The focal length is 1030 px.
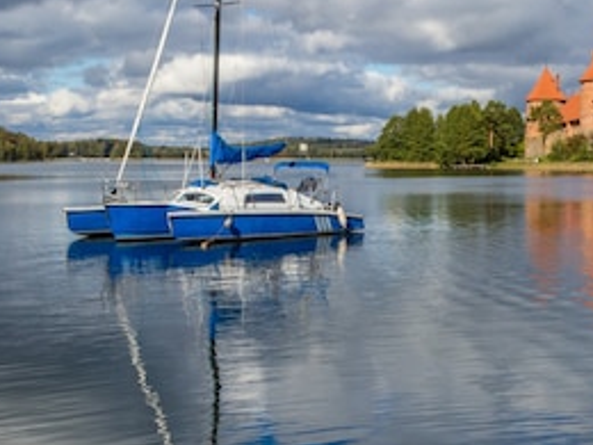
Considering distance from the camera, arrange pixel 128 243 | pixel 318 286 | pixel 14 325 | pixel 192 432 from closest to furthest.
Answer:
pixel 192 432, pixel 14 325, pixel 318 286, pixel 128 243

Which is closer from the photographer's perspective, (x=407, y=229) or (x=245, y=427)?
(x=245, y=427)

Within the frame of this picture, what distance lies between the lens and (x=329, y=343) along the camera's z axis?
1866 cm

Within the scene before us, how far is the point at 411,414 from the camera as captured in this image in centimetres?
1342

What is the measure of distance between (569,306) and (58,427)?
12.6 m

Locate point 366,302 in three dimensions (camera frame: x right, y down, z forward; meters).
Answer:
(1.61, 1.82, 23.77)

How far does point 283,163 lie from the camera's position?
4281cm

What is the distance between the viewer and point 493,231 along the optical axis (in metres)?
42.2

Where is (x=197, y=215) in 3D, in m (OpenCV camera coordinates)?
(-3.34, -0.26, 36.01)

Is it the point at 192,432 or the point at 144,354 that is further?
the point at 144,354

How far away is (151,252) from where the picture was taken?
36.0 meters

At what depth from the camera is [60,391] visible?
15.3 meters

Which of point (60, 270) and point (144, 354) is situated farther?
point (60, 270)

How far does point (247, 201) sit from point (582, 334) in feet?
66.9

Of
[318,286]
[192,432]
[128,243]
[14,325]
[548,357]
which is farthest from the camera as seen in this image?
[128,243]

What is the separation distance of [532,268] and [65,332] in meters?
14.4

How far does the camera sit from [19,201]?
225 ft

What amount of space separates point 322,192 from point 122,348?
2920 cm

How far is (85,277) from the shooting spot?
29361 mm

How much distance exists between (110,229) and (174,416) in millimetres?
26208

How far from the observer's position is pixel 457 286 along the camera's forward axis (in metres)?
26.1

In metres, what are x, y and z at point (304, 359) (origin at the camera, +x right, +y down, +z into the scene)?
(0.15, 2.24, 17.21)

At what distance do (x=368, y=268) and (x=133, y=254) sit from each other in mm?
8751
